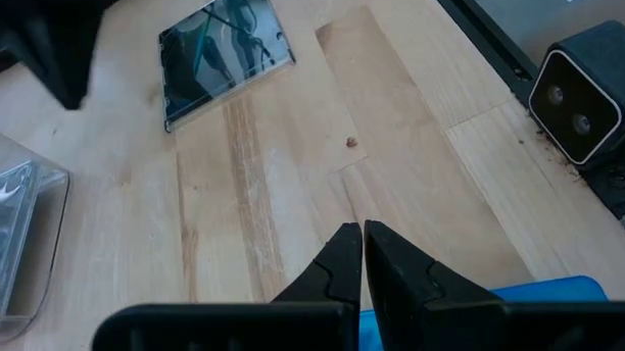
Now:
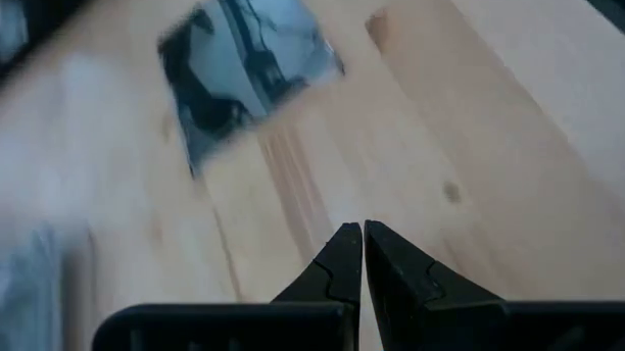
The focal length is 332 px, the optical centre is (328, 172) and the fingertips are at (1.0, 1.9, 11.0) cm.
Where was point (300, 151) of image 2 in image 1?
[252, 113]
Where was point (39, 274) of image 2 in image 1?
[19, 196]
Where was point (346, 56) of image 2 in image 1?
[297, 51]
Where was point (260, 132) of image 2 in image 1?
[225, 99]
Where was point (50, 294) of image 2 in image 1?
[22, 219]
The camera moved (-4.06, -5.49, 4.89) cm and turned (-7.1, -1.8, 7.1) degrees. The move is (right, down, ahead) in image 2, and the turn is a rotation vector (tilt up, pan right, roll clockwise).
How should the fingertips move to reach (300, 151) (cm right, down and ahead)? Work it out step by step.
Same point in image 1: (252, 113)
Lens distortion: small
Corrected for the turn = (252, 113) rotated by (7.1, 1.8, -7.1) degrees = (251, 80)
Shift in y = 80 - 151 = -71 px
Pixels from centre = 80 - 172 = -92 px
Depth = (focal length * move down - pixels from centre * move ahead) / shift = (332 * (-5.49) - (-92) * 4.89) / (-71) = (-1822.68 - (-449.88)) / (-71) = -1372.8 / (-71) = 19.3 cm
Right of the camera = (x - centre x) * depth / focal length = (300 - 328) * 19.3 / 332 = -1.6 cm
Down from the camera = (y - centre y) * depth / focal length = (151 - 172) * 19.3 / 332 = -1.2 cm
Offset = (right, down, depth) - fingertips = (-1.6, -1.2, 19.3) - (1.0, 1.9, 11.0) = (-2.6, -3.1, 8.3) cm
Would closing now pinch that exact spot? no
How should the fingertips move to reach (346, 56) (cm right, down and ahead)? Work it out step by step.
Same point in image 1: (297, 51)
Lens distortion: small
Corrected for the turn = (297, 51) rotated by (7.1, 1.8, -7.1) degrees = (288, 7)
Shift in x = 288 - 346 = -58 px
Pixels from centre = 288 - 328 = -40 px
Depth = (focal length * move right - pixels from centre * move ahead) / shift = (332 * (-4.06) - (-40) * 4.89) / (-58) = (-1347.92 - (-195.6)) / (-58) = -1152.32 / (-58) = 19.9 cm
Right of the camera = (x - centre x) * depth / focal length = (346 - 328) * 19.9 / 332 = 1.1 cm
Down from the camera = (y - centre y) * depth / focal length = (56 - 172) * 19.9 / 332 = -7.0 cm
Offset = (right, down, depth) - fingertips = (1.1, -7.0, 19.9) - (1.0, 1.9, 11.0) = (0.1, -8.9, 8.9) cm
Would closing now pinch that exact spot? no
